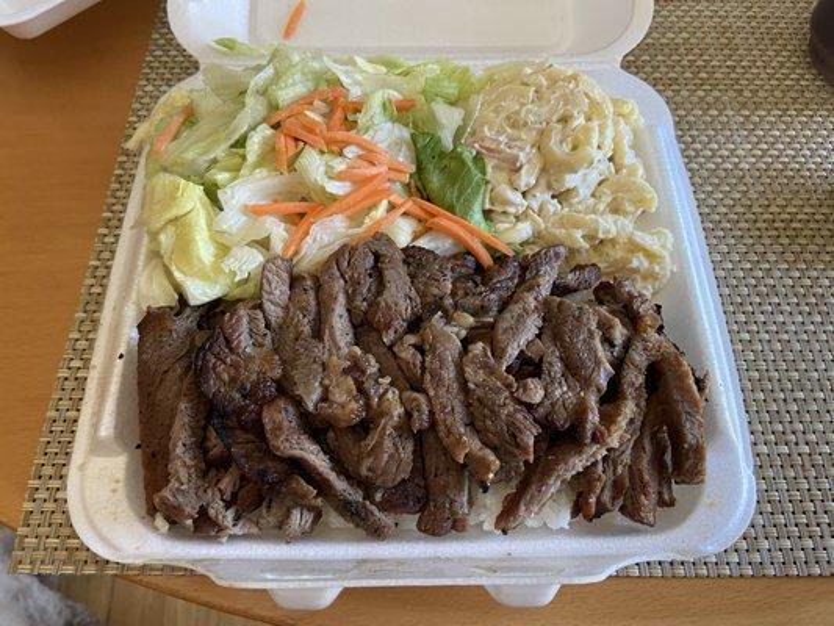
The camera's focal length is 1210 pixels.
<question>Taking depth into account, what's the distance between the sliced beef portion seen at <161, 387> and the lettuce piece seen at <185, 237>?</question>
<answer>About 2.5 inches</answer>
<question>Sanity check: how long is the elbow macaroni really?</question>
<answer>About 4.3 inches</answer>
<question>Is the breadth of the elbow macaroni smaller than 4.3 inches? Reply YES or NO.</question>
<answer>YES</answer>
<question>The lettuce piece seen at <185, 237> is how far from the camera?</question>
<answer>About 18.1 inches</answer>
